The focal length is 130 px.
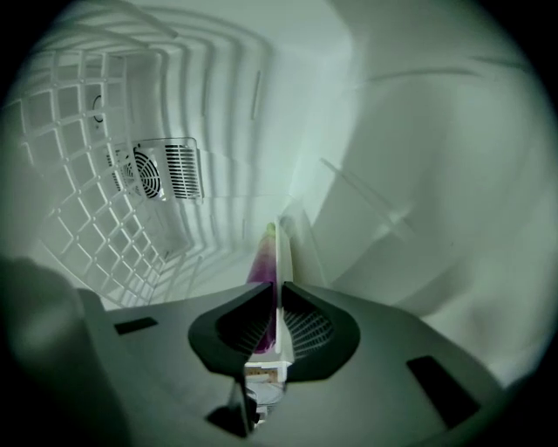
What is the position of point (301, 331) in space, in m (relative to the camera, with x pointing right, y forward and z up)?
(0.017, 0.080, -0.082)

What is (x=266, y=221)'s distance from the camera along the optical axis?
230mm

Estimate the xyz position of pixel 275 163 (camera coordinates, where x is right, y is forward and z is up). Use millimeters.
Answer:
(-4, 165, 74)

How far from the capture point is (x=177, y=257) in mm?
242

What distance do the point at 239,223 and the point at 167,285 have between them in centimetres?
18.9

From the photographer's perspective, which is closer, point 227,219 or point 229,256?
point 227,219

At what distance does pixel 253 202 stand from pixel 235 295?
0.486 ft

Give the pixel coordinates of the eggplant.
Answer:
(261,264)

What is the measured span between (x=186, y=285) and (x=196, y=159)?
0.224 meters

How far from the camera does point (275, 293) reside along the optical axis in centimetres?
10.5

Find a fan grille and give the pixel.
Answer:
(146, 175)

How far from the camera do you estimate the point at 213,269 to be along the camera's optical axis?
0.246 meters

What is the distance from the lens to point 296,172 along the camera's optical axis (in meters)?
0.170

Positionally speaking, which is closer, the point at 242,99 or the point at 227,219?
the point at 242,99

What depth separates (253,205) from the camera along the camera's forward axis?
20.9cm

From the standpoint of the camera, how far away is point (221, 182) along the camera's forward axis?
180mm

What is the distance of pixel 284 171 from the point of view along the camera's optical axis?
17.2 centimetres

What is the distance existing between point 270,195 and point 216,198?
86 millimetres

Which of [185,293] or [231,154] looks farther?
[185,293]
